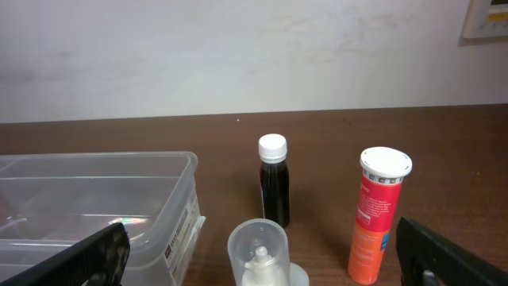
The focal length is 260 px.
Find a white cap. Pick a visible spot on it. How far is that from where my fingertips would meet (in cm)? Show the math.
Where the fingertips would meet: pixel (251, 236), depth ≈ 9.5 cm
White cap: pixel (272, 144), depth ≈ 27.0 cm
Ahead = object depth - fingertip depth = 27.0 - 9.5 = 17.5 cm
Right of the fingertips ≈ 2.2 cm
Down from the fingertips ≈ -3.3 cm
Total distance = sqrt(ahead^2 + right^2 + down^2) = sqrt(17.5^2 + 2.2^2 + (-3.3)^2) = 17.9 cm
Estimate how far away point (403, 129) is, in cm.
49.3
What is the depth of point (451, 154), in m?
0.408
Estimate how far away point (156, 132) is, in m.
0.581
